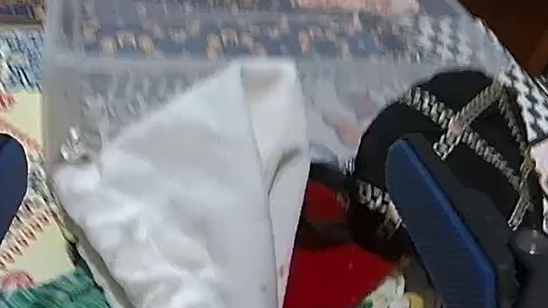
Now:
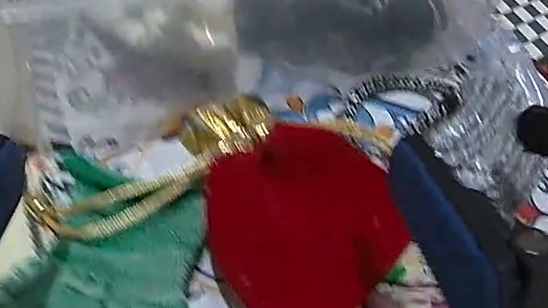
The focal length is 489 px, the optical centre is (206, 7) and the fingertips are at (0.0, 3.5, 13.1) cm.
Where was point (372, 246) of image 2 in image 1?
[349, 282]
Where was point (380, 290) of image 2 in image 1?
out of view
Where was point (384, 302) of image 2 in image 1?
out of view
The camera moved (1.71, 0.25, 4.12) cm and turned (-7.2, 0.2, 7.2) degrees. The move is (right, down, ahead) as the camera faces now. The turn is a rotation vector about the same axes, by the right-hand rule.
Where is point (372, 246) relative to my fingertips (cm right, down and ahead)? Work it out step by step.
Match in image 1: (349, 282)
Lens distortion: too large to triangulate
Depth by eye ~ 14.1 cm
Right of the camera ~ 5.5 cm
Down from the camera ~ 7.9 cm
From the fingertips = (right, down, depth) - fingertips = (5.5, 7.9, 14.1) - (0.0, 3.5, 13.1) = (5.5, 4.4, 1.0) cm
Would the fingertips close on that exact spot? no
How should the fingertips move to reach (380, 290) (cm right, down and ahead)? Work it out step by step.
Match in image 1: out of view, so can't triangulate
Depth by eye ~ 13.5 cm
Right of the camera ~ 5.8 cm
Down from the camera ~ 9.4 cm
From the fingertips = (right, down, depth) - fingertips = (5.8, 9.4, 13.5) - (0.0, 3.5, 13.1) = (5.8, 5.9, 0.4) cm
Would the fingertips close on that exact spot? no
